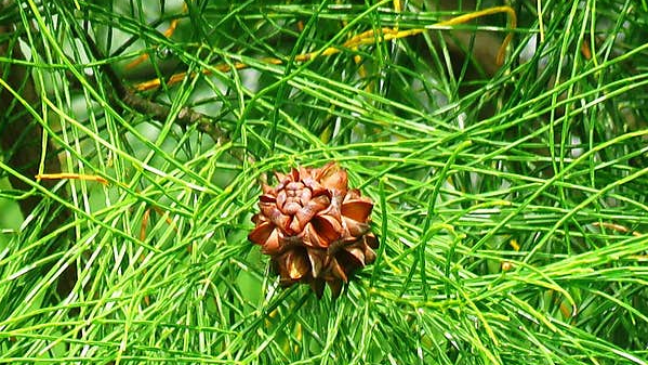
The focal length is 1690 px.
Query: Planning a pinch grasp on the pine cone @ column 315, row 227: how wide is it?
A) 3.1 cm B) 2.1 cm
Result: B
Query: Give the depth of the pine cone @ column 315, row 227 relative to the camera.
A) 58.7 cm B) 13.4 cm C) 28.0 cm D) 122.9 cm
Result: C
